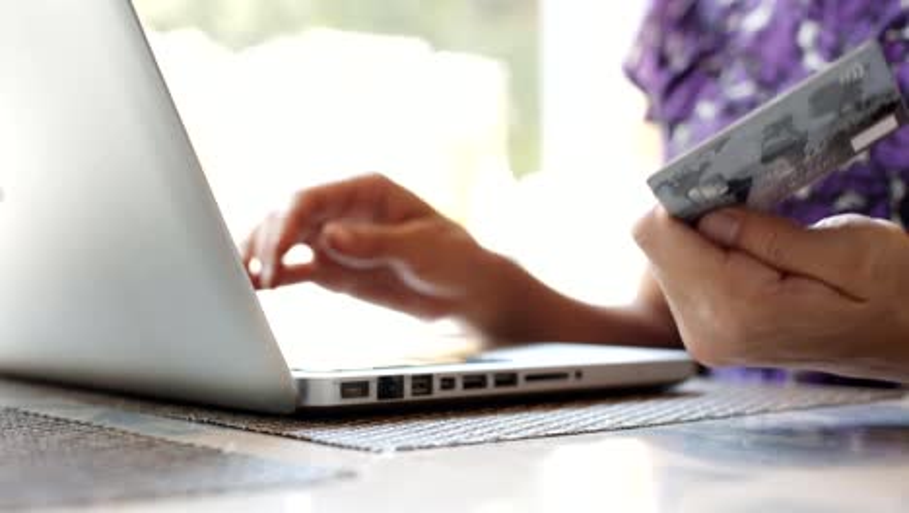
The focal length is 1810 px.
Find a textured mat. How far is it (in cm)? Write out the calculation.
Location: (513, 416)
Opposite edges: (76, 399), (898, 393)
Size in the image = sqrt((898 - 76)**2 + (399 - 393)**2) = 822 px
True size ~ 39.0 cm
Depth = focal length * true size / size in the image = 1810 * 39.0 / 822 = 85.9 cm
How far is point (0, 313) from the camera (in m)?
0.980
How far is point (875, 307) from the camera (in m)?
0.809
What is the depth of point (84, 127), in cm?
80.2
